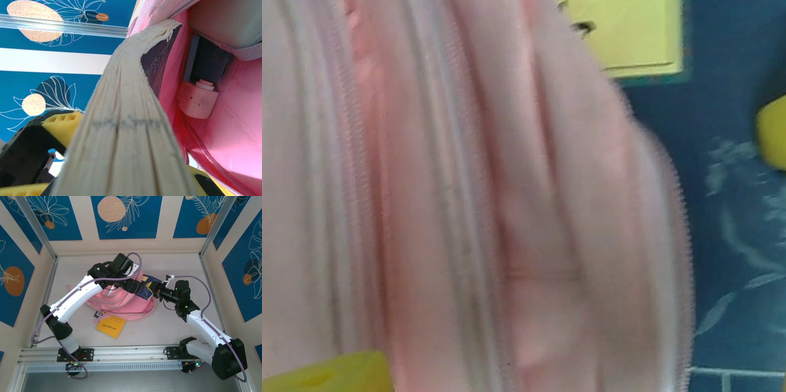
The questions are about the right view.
- In the gripper frame, how far must I translate up or down so I'm aligned with the pale yellow label at (618,17)? Roughly is fine.
- up by 52mm
- how far till the fingertips are even with the pale yellow label at (618,17)
Roughly is fine.
- 71mm
- How far should you strafe to line up with the pale yellow label at (618,17)? Roughly is fine.
- right by 8mm
